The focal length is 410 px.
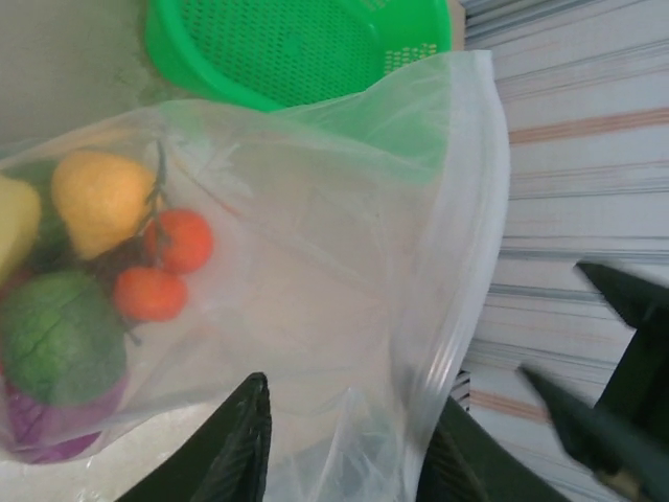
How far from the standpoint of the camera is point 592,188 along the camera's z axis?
70.1 cm

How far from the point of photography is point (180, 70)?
312 mm

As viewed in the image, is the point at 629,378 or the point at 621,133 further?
the point at 621,133

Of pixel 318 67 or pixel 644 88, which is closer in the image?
pixel 318 67

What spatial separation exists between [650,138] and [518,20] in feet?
1.079

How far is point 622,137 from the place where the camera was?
0.674m

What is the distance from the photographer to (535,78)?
2.494 feet

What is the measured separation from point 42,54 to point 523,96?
0.769m

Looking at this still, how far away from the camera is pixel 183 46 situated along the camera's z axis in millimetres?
257

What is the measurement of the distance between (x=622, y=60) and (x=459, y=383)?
64.2cm

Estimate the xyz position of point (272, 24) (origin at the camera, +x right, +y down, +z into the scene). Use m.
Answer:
(-0.061, -0.235, 0.425)

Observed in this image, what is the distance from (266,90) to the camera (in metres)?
0.422

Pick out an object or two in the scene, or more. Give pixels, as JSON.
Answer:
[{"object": "zip-top bag", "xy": [345, 241]}]

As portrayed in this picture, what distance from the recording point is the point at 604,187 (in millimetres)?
690

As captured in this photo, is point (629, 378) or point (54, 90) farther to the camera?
point (54, 90)

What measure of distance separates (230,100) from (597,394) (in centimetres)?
75.6

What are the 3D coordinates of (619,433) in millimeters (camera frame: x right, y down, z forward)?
(114, 73, 159)

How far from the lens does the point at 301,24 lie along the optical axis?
1.494ft
